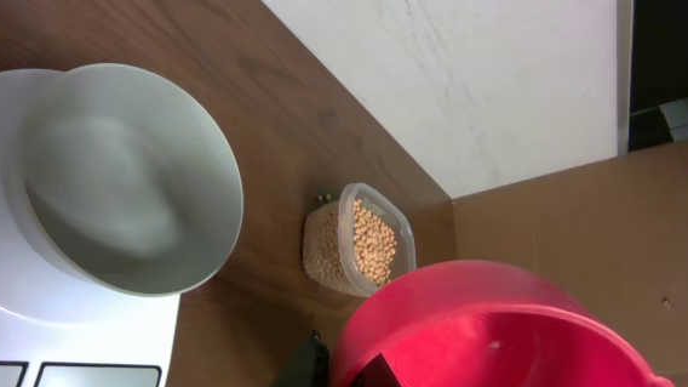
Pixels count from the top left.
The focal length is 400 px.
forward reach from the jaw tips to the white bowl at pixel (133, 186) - 15 centimetres
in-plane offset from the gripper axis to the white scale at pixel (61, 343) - 15 centimetres left, 8 centimetres down
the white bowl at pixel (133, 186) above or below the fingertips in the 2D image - above
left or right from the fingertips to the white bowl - left
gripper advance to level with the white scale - 8 centimetres
